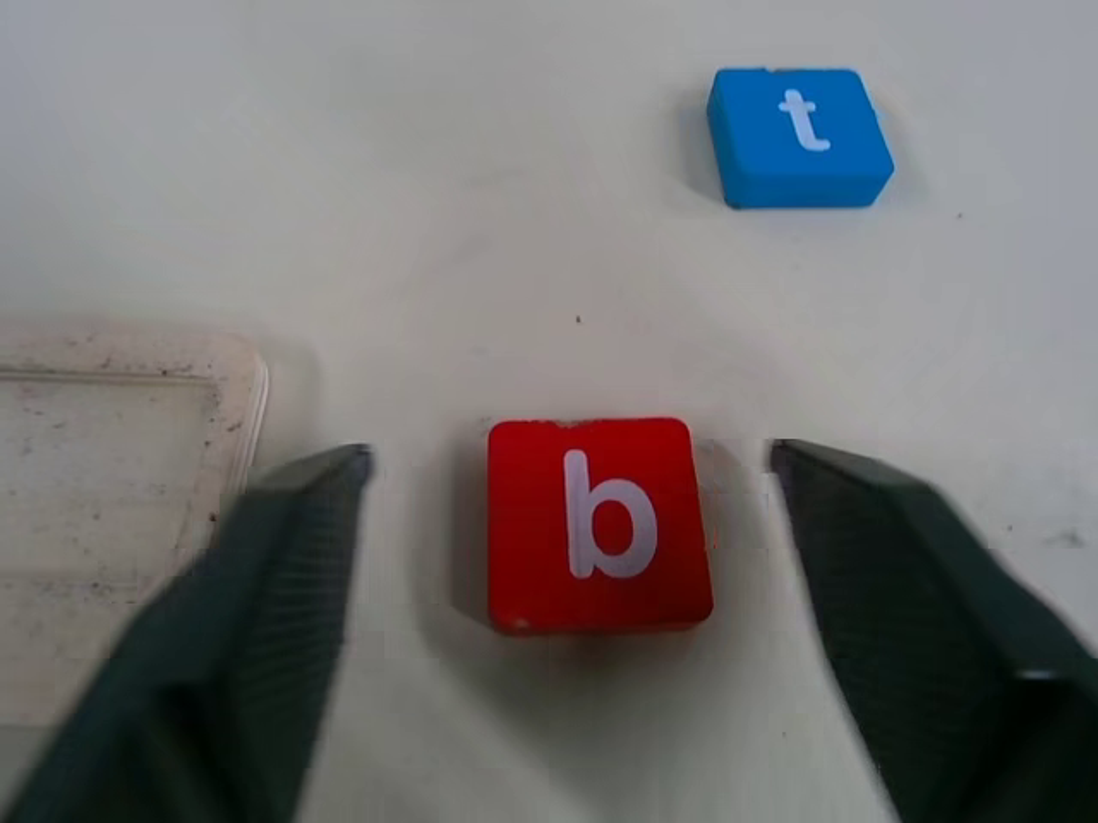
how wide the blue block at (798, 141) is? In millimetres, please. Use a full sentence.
For the blue block at (798, 141), the width is 33 millimetres.
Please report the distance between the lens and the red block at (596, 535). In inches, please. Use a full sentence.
In camera coordinates, the red block at (596, 535) has a depth of 3.8 inches.
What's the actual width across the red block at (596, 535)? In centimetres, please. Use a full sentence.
A gripper closing on the red block at (596, 535) needs an opening of about 3.1 centimetres.
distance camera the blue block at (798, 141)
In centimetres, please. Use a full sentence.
Seen from the camera, the blue block at (798, 141) lies at a depth of 13.3 centimetres.
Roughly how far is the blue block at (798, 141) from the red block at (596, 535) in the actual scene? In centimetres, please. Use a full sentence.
The blue block at (798, 141) and the red block at (596, 535) are 9.1 centimetres apart.
